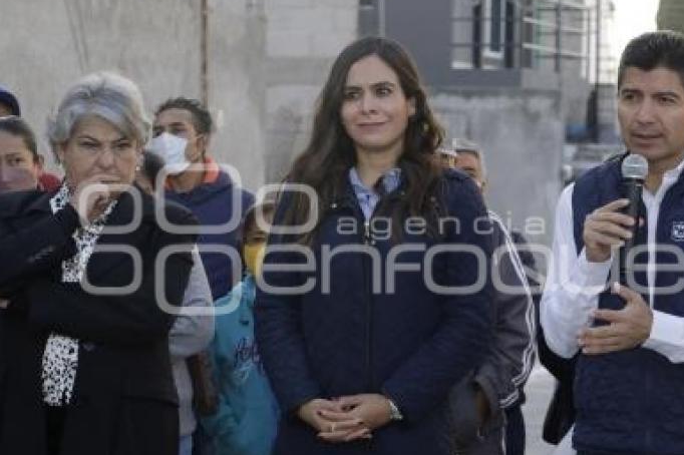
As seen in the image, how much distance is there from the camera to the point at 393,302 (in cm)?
521

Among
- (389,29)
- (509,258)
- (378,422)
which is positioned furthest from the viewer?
(389,29)

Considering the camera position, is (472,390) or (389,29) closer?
(472,390)

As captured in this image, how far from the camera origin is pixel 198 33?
1623cm

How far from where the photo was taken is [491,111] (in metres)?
21.2

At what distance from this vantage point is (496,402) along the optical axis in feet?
19.1

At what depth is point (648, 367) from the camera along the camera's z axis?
506cm

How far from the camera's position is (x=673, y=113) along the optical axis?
5187mm

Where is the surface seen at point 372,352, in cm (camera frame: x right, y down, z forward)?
(9, 36, 518)

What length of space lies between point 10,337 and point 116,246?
41 cm

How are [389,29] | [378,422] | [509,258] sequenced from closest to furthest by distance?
[378,422] → [509,258] → [389,29]

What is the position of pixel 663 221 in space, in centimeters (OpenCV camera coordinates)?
(91, -2, 512)

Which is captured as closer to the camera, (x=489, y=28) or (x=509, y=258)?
(x=509, y=258)

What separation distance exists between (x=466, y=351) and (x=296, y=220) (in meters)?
0.64

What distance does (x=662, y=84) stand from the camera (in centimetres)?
521

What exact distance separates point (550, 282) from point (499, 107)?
52.2ft

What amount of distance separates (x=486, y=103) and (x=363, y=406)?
16.4m

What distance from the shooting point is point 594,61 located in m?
29.2

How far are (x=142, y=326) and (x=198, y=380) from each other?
1389 millimetres

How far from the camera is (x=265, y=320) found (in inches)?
211

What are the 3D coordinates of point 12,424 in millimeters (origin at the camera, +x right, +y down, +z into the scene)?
(-940, 562, 5199)

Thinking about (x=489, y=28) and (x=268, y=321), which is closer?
(x=268, y=321)

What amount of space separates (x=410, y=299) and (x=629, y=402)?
0.69 metres
